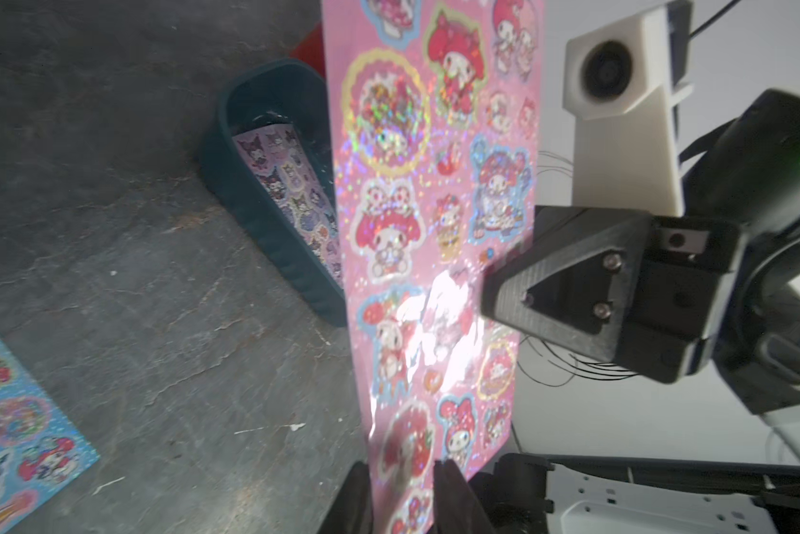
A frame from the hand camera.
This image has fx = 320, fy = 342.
1. From the camera's view, is the gripper positioned to the right of the dark teal storage box located at (x=279, y=94)? (yes/no)
Yes
2. Which vertical direction, in this photo, should the gripper move to put distance between itself and the dark teal storage box located at (x=279, y=94)?
down
